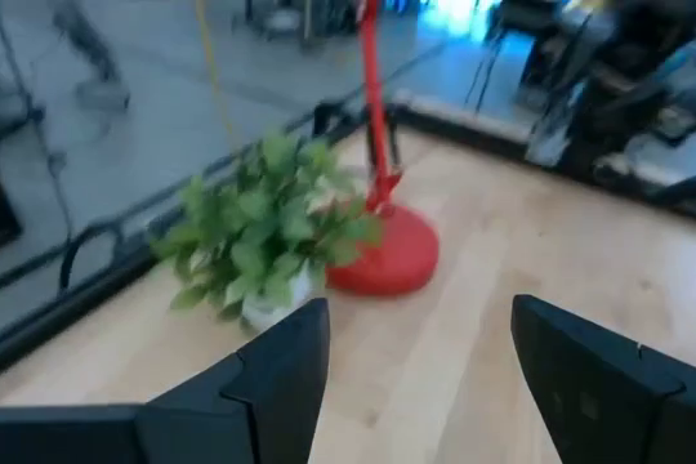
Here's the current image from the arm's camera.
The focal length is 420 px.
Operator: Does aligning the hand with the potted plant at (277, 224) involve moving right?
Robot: no
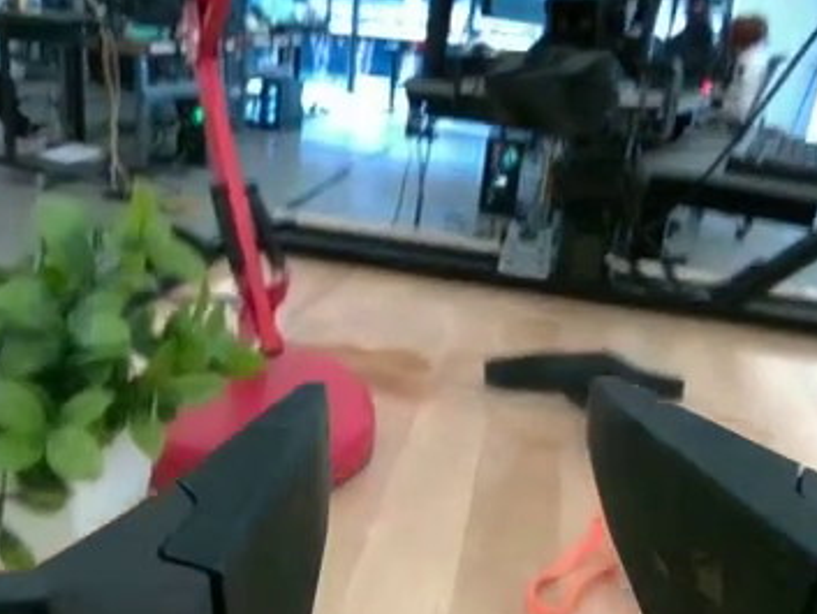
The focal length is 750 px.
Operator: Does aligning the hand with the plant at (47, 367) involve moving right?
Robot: no
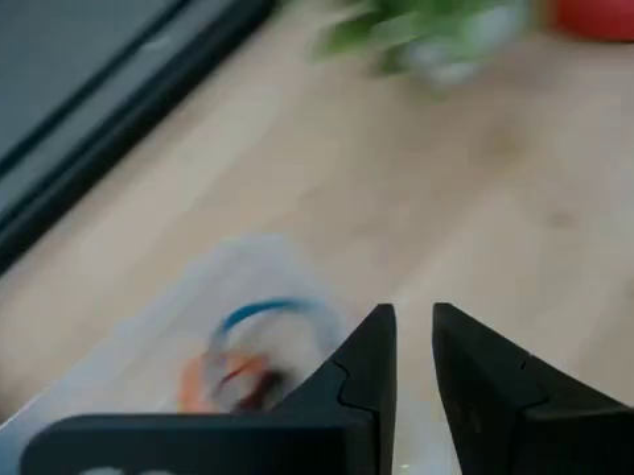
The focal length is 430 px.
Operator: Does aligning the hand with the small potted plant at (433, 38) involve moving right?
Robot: yes
